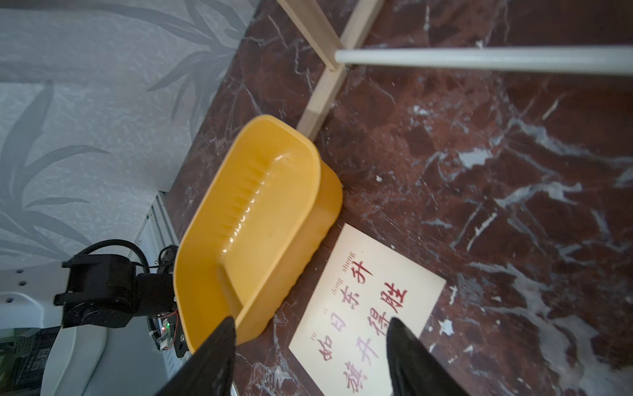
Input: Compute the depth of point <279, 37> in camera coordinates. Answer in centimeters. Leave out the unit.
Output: 41.6
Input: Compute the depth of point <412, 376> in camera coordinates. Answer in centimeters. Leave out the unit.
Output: 7.2
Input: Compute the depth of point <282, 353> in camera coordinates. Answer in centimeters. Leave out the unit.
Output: 24.5
